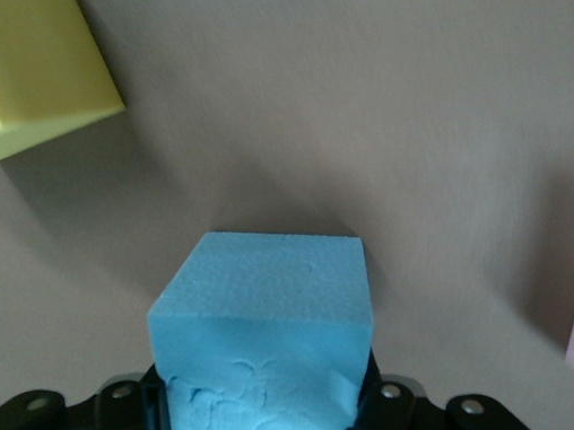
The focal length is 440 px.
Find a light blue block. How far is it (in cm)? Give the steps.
Location: (261, 324)
Endpoints: (153, 350), (368, 350)
Size in the image = 368 - 153 = 215 px
Actual size: about 5.8 cm
Distance from the camera = focal length * actual size / size in the image = 440 * 5.8 / 215 = 11.9 cm
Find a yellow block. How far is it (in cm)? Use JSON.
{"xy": [22, 78], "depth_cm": 11.5}
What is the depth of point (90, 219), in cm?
17.5
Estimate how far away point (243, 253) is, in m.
0.151
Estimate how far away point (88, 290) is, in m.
0.184
